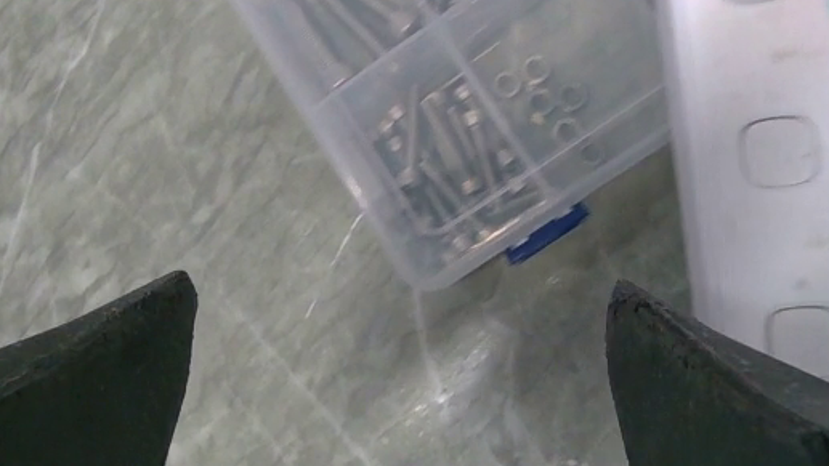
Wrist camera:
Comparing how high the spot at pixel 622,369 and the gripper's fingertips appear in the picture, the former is lower.
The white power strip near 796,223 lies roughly 3.4 in from the fingertips.
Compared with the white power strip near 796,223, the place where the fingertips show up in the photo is lower.
